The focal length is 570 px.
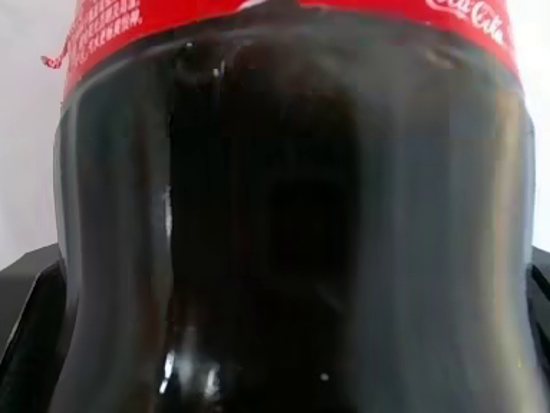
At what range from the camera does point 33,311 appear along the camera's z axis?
6.4 cm

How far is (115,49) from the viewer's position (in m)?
0.06

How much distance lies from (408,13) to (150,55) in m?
0.03

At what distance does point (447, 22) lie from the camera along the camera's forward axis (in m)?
0.06

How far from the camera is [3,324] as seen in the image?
62 mm

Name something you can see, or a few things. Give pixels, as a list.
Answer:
- dark cola bottle (292,222)

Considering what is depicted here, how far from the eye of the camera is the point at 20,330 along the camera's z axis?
62mm

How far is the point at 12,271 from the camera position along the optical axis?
0.228 ft

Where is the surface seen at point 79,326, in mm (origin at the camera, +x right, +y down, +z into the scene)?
(-20, 12, 56)

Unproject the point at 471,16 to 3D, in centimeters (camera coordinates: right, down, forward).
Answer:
(2.1, -2.1, 6.5)

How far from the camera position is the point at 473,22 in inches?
2.55

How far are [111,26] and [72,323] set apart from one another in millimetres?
33

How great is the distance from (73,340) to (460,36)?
52mm

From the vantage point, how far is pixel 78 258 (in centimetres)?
5.8
